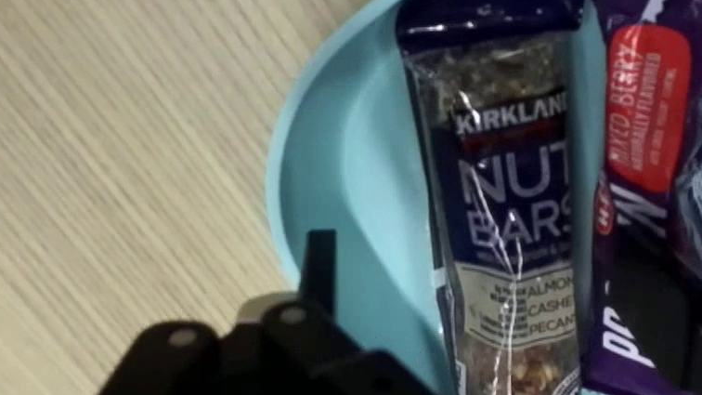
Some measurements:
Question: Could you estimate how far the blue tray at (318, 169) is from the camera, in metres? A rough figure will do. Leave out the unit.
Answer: 0.21

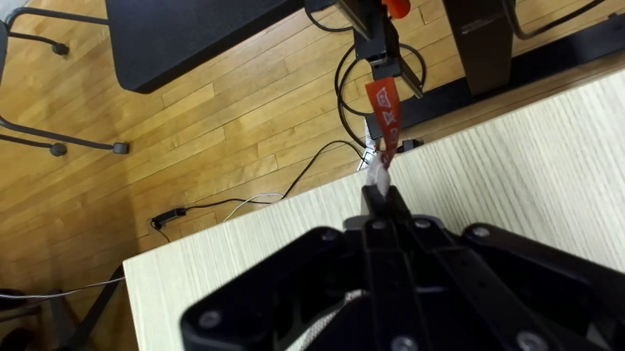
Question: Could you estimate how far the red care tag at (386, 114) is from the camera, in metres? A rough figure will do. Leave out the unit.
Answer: 0.17

